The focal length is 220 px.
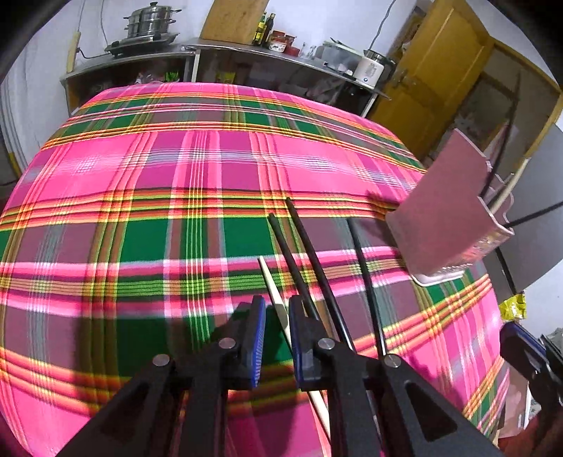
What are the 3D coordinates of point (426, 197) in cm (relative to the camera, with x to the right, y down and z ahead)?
(15.2, -5.1, 18.1)

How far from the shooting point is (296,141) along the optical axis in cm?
26.3

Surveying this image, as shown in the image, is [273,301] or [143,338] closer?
[143,338]

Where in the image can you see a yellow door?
[440,70]

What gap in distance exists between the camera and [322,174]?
235 mm

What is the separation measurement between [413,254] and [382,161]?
20.7cm

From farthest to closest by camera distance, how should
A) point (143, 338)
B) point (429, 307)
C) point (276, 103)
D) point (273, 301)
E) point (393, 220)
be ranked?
point (276, 103)
point (393, 220)
point (429, 307)
point (273, 301)
point (143, 338)

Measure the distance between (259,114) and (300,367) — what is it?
32.8cm

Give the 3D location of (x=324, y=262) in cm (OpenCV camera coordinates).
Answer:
(3.6, 1.3, 17.2)

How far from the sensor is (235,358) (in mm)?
72

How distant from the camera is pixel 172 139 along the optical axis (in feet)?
0.659

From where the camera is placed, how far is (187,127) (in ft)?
0.721

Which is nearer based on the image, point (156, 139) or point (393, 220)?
point (156, 139)

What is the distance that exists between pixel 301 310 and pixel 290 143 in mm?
223

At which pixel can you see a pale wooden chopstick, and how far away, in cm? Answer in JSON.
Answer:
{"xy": [276, 298], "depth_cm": 14.3}

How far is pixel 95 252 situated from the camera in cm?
11.6

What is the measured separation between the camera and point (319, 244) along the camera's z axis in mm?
180

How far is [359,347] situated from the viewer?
0.460ft

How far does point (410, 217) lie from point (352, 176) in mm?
91

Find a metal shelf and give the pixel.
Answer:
(225,52)
